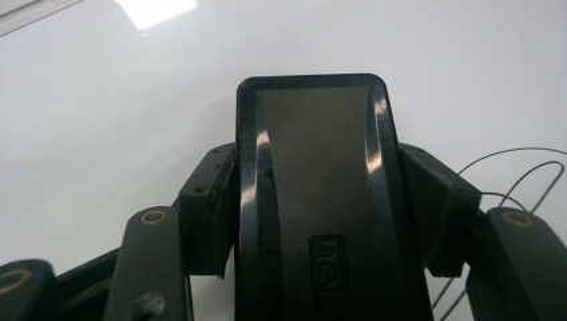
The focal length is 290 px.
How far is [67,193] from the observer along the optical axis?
11.9 centimetres

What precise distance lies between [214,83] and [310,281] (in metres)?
0.105

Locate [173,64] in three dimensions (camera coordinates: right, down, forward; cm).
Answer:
(-5.4, -4.7, 14.2)

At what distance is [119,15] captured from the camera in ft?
0.487

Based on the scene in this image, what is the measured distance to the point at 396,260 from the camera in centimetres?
7.0

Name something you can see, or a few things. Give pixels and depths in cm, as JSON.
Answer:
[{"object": "black eraser", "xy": [314, 187], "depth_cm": 7.6}]

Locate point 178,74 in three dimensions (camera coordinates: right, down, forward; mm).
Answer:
(-51, -42, 140)

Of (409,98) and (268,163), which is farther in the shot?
(409,98)

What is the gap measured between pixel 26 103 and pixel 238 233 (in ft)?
0.415

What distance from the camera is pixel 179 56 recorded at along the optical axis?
0.143 m

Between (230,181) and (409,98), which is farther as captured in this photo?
(409,98)

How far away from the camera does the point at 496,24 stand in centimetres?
16.0

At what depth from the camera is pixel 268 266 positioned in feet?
0.226

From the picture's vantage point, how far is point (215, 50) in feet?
0.476

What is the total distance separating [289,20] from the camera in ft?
0.505

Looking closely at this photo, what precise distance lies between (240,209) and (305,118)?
0.032 m

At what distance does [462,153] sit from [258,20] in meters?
0.120

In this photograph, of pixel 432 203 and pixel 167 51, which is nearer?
pixel 432 203
